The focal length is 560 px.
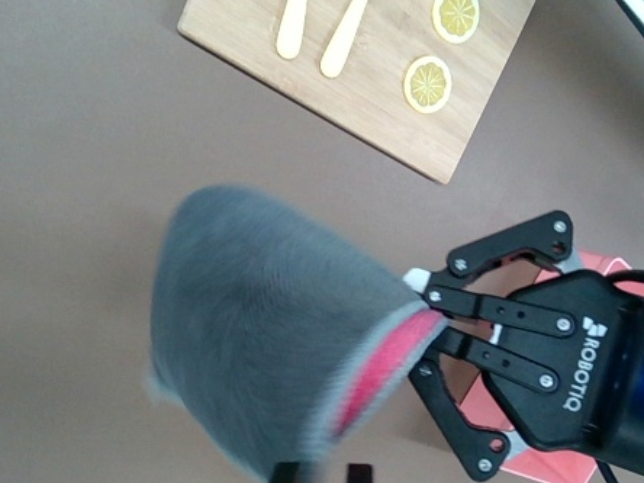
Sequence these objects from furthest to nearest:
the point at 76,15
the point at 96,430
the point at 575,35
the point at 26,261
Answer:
1. the point at 575,35
2. the point at 96,430
3. the point at 26,261
4. the point at 76,15

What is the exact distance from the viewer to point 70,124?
0.497 m

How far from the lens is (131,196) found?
0.533 m

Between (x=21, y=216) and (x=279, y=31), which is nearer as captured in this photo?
(x=21, y=216)

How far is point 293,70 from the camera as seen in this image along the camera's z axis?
554mm

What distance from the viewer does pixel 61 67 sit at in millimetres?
484

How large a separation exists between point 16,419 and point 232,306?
462mm

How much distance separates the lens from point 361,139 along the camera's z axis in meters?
0.613

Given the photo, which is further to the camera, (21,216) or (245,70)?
(245,70)

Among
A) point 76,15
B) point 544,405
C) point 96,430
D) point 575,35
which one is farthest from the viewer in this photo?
point 575,35

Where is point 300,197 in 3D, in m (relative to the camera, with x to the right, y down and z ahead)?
(-0.021, -0.045, 0.604)

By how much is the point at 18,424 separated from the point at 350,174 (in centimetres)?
41.4

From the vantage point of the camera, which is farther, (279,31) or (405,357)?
(279,31)

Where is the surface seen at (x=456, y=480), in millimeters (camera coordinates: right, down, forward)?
(212, 379, 850)

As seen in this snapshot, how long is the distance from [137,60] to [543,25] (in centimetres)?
46.8

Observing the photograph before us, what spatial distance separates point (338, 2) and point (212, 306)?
17.26 inches

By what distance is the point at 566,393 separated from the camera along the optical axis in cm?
20.0

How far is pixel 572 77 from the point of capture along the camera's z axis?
2.350 ft

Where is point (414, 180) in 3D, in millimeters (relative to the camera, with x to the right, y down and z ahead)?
(108, -70, 658)

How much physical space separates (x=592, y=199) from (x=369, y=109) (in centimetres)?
40.4

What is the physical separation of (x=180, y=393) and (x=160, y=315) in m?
0.032

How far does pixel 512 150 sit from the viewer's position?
70.7 centimetres

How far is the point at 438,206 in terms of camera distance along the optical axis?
2.238 ft
